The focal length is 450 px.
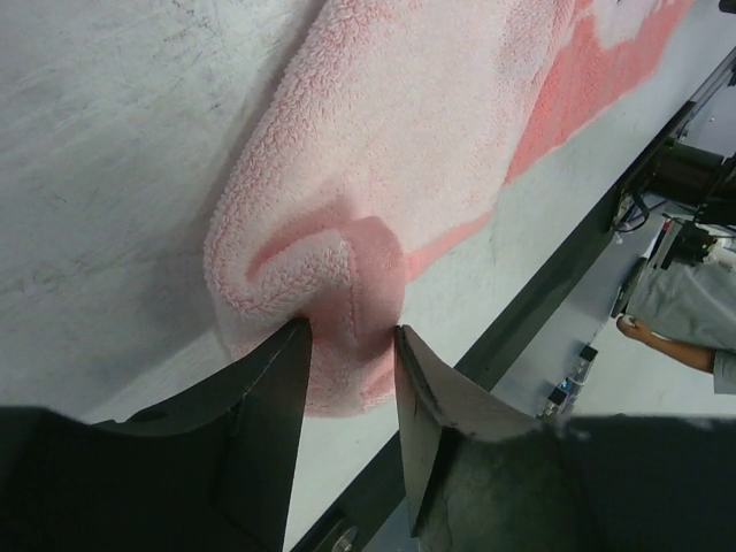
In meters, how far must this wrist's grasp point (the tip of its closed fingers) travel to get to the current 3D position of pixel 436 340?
0.160

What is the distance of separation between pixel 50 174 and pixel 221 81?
0.147 feet

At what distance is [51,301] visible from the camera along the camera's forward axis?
0.107m

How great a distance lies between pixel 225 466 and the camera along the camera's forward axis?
0.067 meters

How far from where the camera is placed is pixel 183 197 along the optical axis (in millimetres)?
120

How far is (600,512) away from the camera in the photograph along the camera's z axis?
30 millimetres

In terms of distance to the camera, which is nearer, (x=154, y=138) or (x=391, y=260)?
(x=154, y=138)

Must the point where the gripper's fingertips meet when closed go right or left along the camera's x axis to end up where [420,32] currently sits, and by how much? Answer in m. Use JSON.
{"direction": "right", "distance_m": 0.023}

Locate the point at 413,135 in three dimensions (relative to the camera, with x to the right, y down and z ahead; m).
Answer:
(0.018, -0.054, 0.167)

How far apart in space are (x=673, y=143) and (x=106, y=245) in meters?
0.581

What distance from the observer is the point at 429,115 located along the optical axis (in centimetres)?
16.8

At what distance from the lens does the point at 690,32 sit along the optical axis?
0.399m

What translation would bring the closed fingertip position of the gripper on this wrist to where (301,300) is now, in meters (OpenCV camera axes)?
(-0.014, -0.011, -0.015)

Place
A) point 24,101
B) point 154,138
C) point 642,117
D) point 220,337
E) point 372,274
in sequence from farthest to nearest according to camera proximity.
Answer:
point 642,117
point 220,337
point 372,274
point 154,138
point 24,101

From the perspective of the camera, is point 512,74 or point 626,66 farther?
point 626,66

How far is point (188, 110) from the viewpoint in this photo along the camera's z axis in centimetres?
11.0

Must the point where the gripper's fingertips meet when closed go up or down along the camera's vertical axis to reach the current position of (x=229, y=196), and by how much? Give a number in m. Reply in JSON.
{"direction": "up", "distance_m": 0.041}

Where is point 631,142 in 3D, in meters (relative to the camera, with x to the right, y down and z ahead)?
(0.255, -0.133, 0.428)

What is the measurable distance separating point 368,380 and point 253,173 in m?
0.079

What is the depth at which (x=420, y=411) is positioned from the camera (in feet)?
0.283

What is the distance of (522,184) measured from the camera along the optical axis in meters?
0.283

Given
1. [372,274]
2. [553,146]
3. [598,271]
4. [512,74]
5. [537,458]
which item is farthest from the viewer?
[598,271]

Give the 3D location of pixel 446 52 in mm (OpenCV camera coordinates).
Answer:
(29, -81, 159)

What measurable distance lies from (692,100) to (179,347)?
2.116ft

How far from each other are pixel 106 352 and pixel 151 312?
0.62 inches

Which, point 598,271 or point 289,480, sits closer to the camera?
point 289,480

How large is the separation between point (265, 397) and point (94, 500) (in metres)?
0.050
